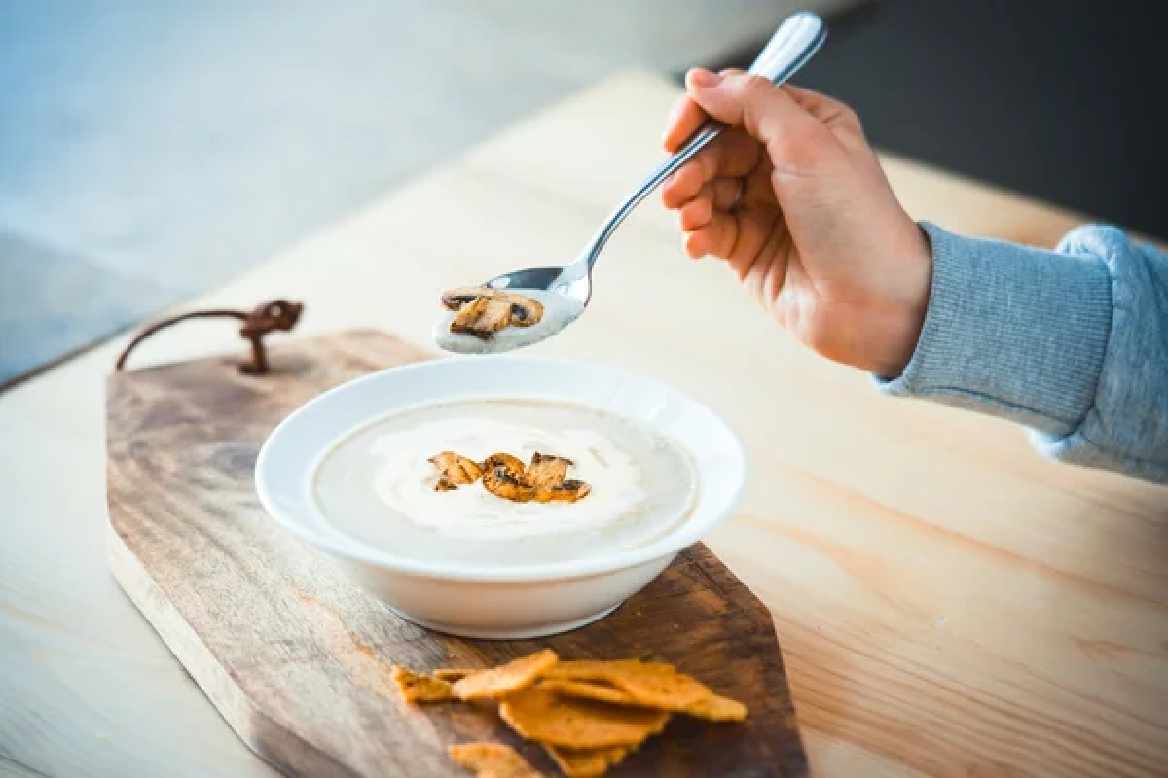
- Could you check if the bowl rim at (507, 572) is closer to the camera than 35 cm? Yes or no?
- no
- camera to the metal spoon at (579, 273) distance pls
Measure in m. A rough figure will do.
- 0.91 m
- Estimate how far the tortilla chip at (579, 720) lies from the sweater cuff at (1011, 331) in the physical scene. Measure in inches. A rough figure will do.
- 11 in
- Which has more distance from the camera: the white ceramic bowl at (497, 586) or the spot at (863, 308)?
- the spot at (863, 308)
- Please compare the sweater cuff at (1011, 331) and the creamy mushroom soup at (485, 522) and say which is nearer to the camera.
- the creamy mushroom soup
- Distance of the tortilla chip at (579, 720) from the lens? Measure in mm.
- 726 mm
